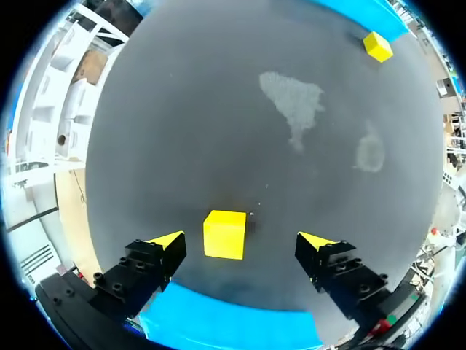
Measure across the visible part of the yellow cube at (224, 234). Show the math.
Real size ≈ 2.9 cm
Opposite edges: (203, 233), (244, 236)
Size in the image = √((244 - 203)² + (236 - 233)²) = 41 px
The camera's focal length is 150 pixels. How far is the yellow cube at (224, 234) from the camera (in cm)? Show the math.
Distance from the camera = focal length × real size / size in the image = 150 × 2.9 / 41 = 10.6 cm
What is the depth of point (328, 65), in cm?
10.7
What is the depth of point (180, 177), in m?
0.129
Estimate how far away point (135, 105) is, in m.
0.124
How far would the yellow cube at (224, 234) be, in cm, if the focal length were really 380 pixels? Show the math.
Distance from the camera = focal length × real size / size in the image = 380 × 2.9 / 41 = 26.9 cm
